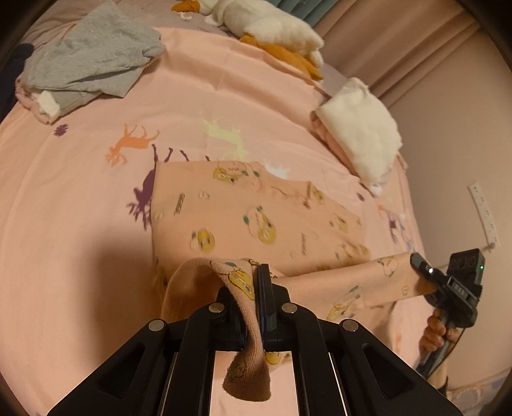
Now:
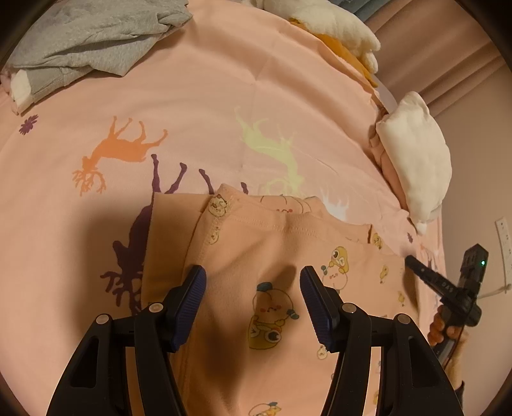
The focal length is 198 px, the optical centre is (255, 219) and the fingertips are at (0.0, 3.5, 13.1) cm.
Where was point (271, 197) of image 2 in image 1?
[224, 162]
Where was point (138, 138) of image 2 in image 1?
[142, 136]
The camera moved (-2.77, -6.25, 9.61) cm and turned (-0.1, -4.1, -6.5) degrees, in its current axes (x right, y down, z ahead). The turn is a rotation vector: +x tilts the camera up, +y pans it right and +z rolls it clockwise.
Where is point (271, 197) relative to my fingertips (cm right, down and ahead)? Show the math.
Match in image 1: (224, 162)
Lens distortion: too large to triangulate
Depth by eye ≈ 16.0 cm
Right of the camera = (x − centre x) × depth / focal length = (271 − 255) × 16.0 / 198 = 1.3 cm
Down from the camera = (y − centre y) × depth / focal length = (197 − 219) × 16.0 / 198 = -1.8 cm
From the fingertips = (right, down, depth) − fingertips = (1.3, -1.8, 16.0) − (0.0, 3.5, 13.1) = (1.3, -5.3, 2.9) cm
Between the fingers? no
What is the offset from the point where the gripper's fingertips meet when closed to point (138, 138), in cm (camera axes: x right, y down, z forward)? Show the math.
Match in image 1: (142, 136)
Lens distortion: too large to triangulate
Depth by eye ≈ 12.7 cm
Right of the camera ≈ -9.3 cm
Down from the camera ≈ -6.4 cm
From the fingertips = (right, down, depth) − fingertips = (-9.3, -6.4, 12.7) − (0.0, 3.5, 13.1) = (-9.3, -9.9, -0.4) cm
Between the fingers? no
